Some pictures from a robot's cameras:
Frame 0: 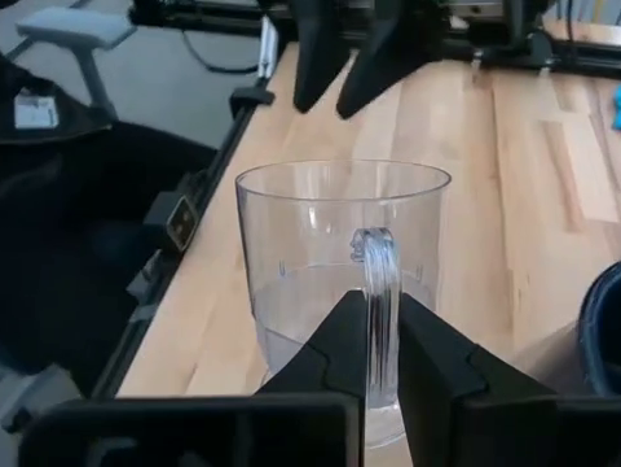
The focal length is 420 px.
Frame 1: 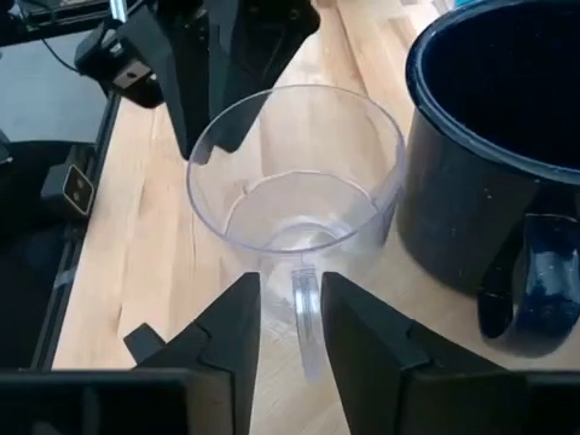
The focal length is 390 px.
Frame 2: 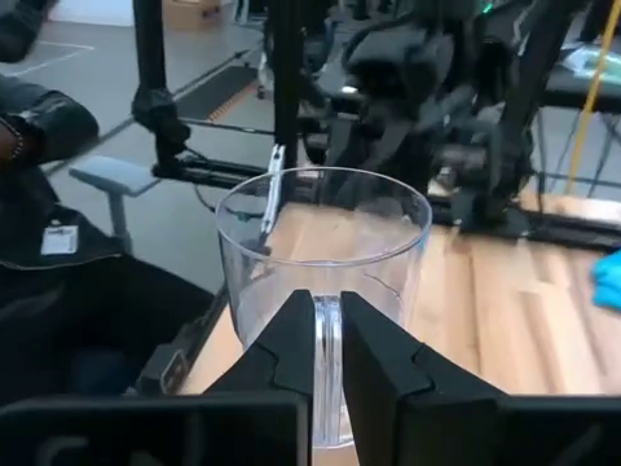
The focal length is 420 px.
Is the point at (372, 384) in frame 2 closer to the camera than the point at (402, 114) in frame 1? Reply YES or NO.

YES

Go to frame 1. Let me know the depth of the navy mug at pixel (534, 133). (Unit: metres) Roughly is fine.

0.20 m

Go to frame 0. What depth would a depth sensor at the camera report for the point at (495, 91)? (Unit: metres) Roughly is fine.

0.61 m

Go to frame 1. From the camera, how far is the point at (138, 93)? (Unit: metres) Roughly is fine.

0.24 m

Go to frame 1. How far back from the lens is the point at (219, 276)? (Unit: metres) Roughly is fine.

0.36 m

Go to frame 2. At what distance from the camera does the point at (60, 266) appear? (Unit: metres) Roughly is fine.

0.83 m

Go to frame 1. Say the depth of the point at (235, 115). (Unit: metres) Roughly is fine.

0.15 m

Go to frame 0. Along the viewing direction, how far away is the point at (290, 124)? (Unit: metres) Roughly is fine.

0.57 m

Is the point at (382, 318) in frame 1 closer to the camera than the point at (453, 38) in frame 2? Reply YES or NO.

YES

